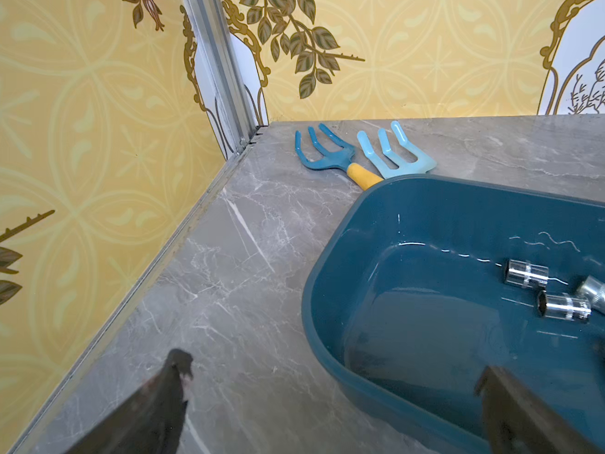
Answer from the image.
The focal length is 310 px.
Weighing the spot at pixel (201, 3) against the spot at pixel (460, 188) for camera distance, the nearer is the spot at pixel (460, 188).
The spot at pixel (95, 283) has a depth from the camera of 32.9 cm.
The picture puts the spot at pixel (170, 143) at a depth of 41.3 cm.
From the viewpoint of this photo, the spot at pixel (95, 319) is 33.0 cm away.
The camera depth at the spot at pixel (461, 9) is 37.5 cm.
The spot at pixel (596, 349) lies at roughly 18.6 cm from the camera.
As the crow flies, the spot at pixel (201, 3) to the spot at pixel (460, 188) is 41.8 cm.
